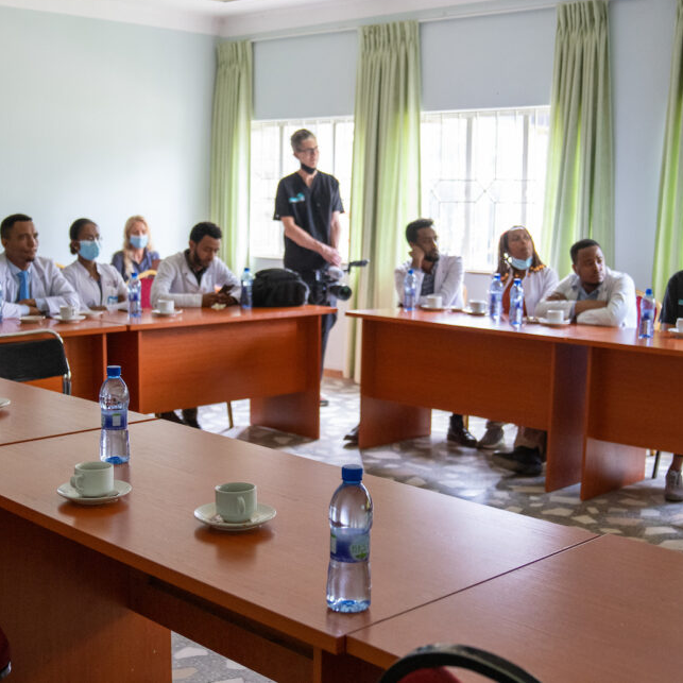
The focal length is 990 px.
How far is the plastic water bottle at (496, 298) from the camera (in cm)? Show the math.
Edge pixels: (497, 273), (498, 321)
Physical size ~ 26.5 cm
Size in pixels = sqrt((498 - 497)**2 + (321 - 273)**2) = 48 px
Depth = focal length * physical size / size in pixels = 990 * 26.5 / 48 = 546.6 cm
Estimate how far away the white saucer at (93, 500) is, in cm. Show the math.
Edge pixels: (56, 491), (132, 489)
Physical size ~ 15.2 cm
Size in pixels = sqrt((132 - 56)**2 + (491 - 489)**2) = 76 px
Depth = focal length * physical size / size in pixels = 990 * 15.2 / 76 = 198.0 cm
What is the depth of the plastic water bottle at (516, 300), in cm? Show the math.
Edge pixels: (517, 278), (516, 328)
Physical size ~ 24.8 cm
Size in pixels = sqrt((517 - 516)**2 + (328 - 278)**2) = 50 px
Depth = focal length * physical size / size in pixels = 990 * 24.8 / 50 = 491.0 cm
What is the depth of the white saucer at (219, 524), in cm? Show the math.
Edge pixels: (193, 515), (275, 517)
Physical size ~ 15.2 cm
Size in pixels = sqrt((275 - 193)**2 + (517 - 515)**2) = 82 px
Depth = focal length * physical size / size in pixels = 990 * 15.2 / 82 = 183.5 cm
